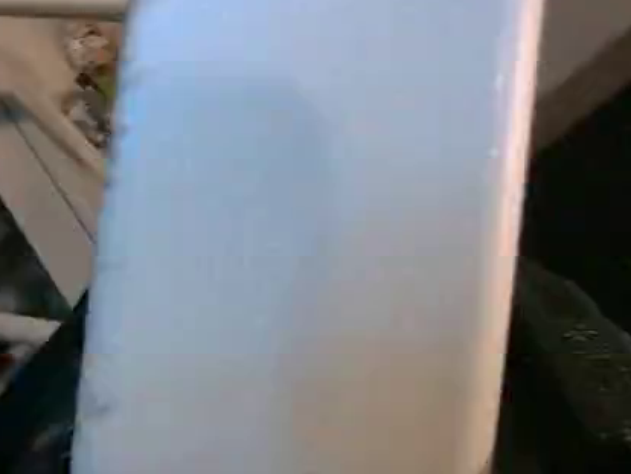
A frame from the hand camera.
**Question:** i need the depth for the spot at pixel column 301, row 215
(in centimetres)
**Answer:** Along the camera's viewing axis, the spot at pixel column 301, row 215 is 6.4cm out.

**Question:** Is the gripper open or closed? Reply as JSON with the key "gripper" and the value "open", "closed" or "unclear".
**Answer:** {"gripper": "unclear"}

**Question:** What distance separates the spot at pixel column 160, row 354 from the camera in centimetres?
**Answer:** The estimated depth of the spot at pixel column 160, row 354 from the camera is 6.4cm.

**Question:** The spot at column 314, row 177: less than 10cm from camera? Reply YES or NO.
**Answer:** YES

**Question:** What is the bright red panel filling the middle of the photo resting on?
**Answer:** The panel in the middle is not bright red but a pale whitish colour, and what it rests on can't be seen.

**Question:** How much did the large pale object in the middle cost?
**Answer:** The photo can't show what it cost, so I can't tell.

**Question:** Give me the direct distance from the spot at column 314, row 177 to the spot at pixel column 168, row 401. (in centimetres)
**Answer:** The direct distance between the spot at column 314, row 177 and the spot at pixel column 168, row 401 works out to 2.9cm.

